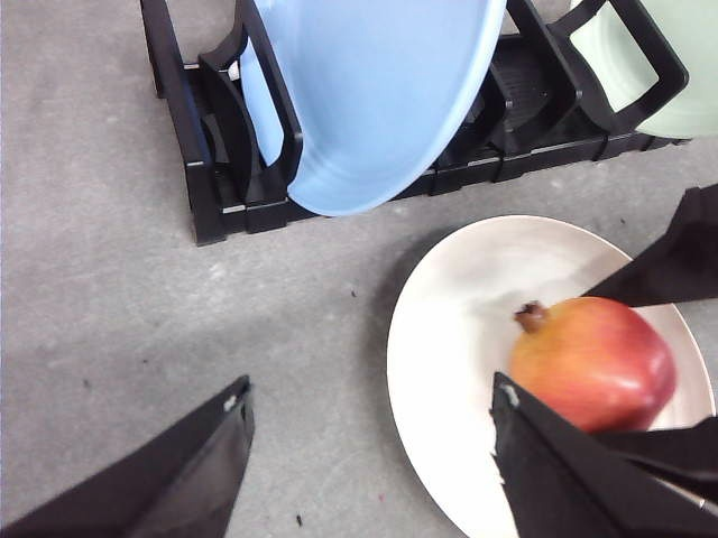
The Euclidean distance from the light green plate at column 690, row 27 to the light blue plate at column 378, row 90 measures 0.27 meters.
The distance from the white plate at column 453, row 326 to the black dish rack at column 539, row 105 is 0.20 meters.
